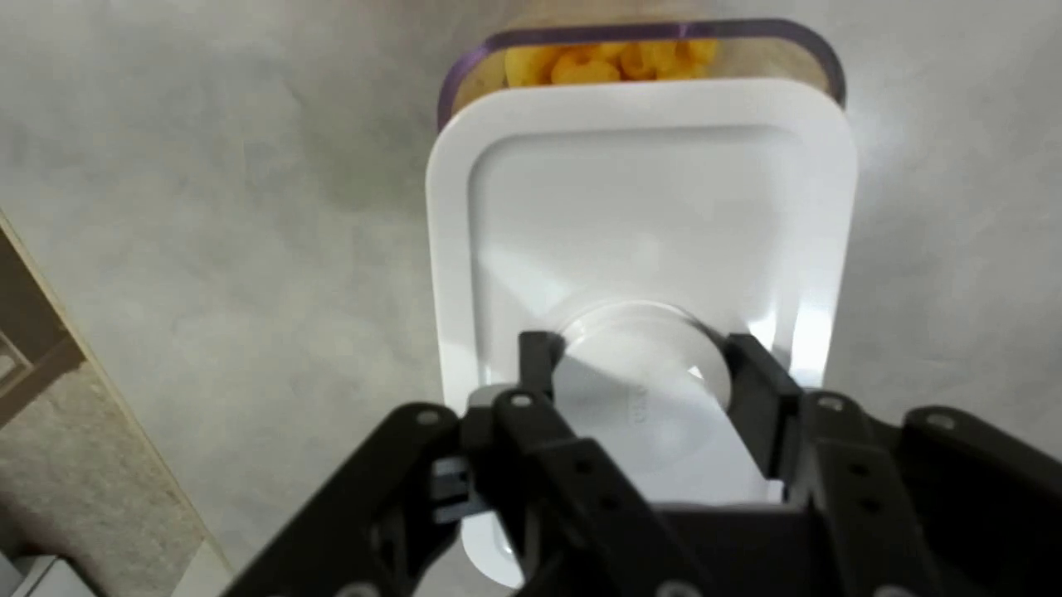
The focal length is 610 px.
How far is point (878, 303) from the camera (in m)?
0.347
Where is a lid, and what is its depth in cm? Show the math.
Position in the image: (630, 206)
Opposite edges: (433, 291), (839, 291)
Size in pixels = 839 − 433 = 406 px
Real size ≈ 11.2 cm
Depth = focal length × real size / size in pixels = 610 × 11.2 / 406 = 16.8 cm
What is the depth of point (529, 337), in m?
0.157
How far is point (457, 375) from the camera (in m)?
0.178
